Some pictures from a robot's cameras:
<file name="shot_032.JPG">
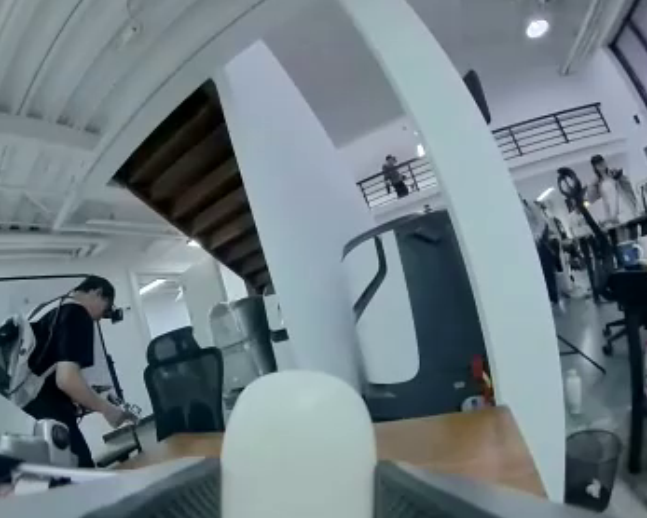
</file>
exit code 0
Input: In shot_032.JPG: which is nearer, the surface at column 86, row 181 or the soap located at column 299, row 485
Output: the soap located at column 299, row 485
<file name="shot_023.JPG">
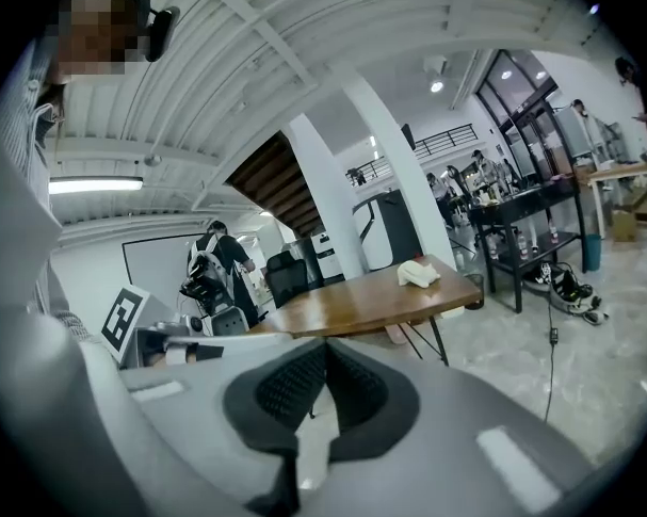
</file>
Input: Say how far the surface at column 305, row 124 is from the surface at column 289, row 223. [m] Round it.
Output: 2.0 metres
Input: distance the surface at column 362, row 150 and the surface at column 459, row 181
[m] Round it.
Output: 5.8 metres
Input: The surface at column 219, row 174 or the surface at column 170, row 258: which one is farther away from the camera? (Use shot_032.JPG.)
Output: the surface at column 170, row 258
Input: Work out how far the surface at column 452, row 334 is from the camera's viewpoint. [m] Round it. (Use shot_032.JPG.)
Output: 1.2 metres
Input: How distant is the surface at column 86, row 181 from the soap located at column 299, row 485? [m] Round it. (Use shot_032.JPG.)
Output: 2.7 metres
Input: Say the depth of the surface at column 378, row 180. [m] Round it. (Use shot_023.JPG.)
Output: 5.7 metres
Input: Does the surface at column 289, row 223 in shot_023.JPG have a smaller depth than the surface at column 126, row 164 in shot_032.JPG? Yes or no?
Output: no
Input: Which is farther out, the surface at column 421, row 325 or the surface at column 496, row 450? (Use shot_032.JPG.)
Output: the surface at column 421, row 325
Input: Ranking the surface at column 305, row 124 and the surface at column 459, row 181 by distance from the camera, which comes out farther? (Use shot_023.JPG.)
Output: the surface at column 305, row 124
